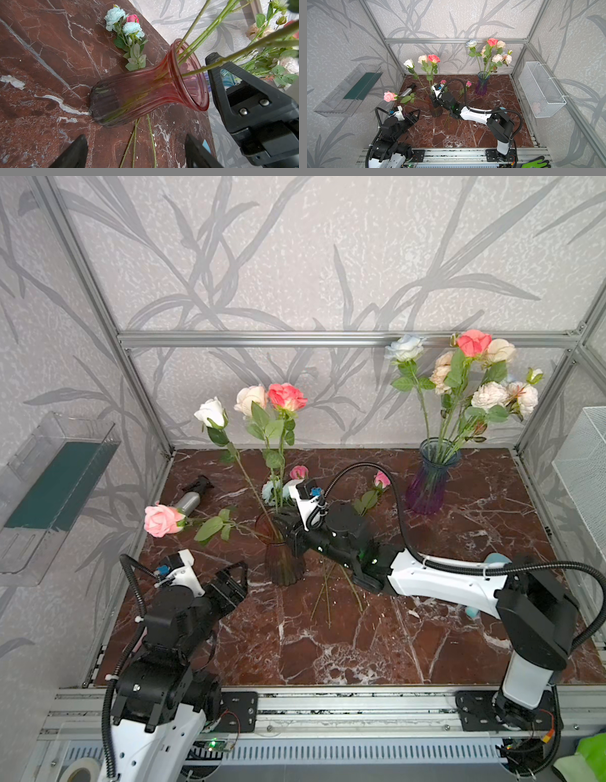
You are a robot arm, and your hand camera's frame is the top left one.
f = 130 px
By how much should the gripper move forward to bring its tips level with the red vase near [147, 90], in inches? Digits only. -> 3.9
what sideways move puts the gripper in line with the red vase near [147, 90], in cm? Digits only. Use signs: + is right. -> +2.0
